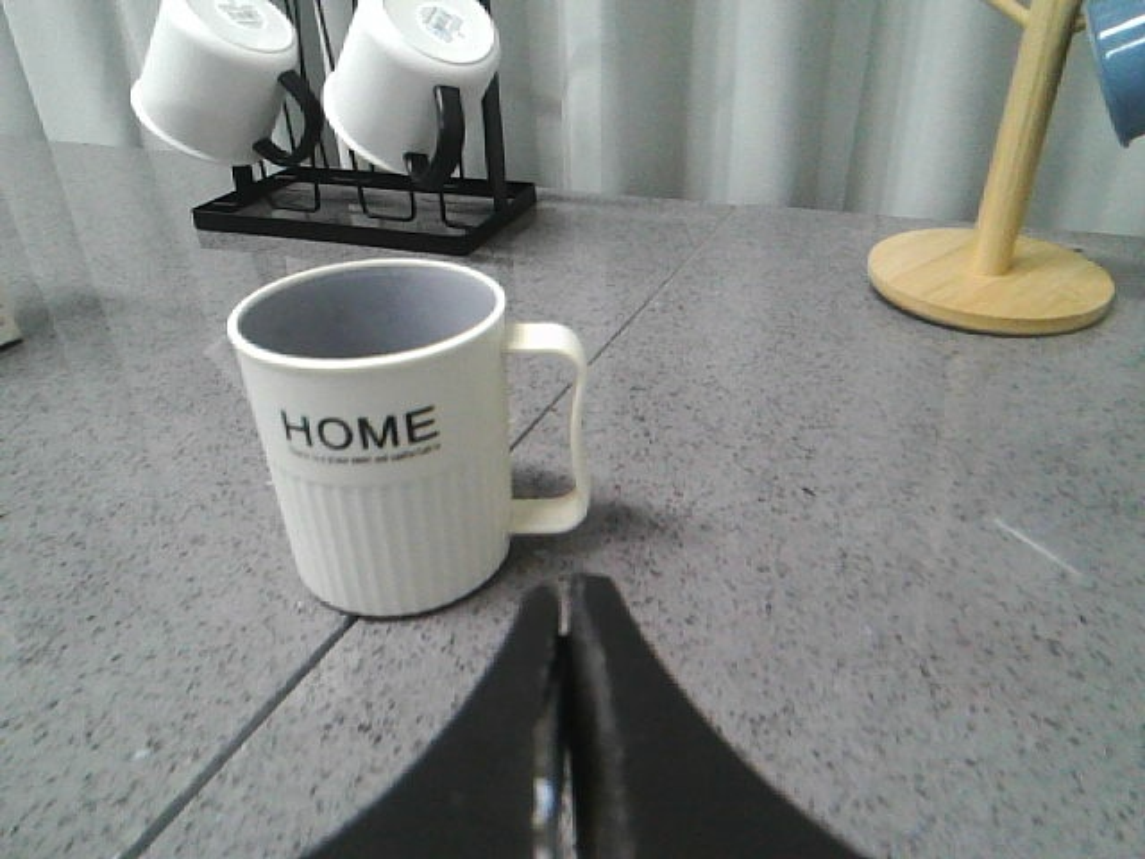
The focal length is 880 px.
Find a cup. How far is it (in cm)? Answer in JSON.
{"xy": [371, 362], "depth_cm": 23.3}
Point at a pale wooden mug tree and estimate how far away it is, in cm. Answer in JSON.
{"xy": [992, 278], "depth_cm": 48.3}
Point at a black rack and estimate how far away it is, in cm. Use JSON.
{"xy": [315, 201], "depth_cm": 64.3}
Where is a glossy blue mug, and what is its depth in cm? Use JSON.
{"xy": [1115, 61], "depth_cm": 38.6}
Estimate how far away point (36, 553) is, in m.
0.324
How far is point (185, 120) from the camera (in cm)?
57.1
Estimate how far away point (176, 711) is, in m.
0.258
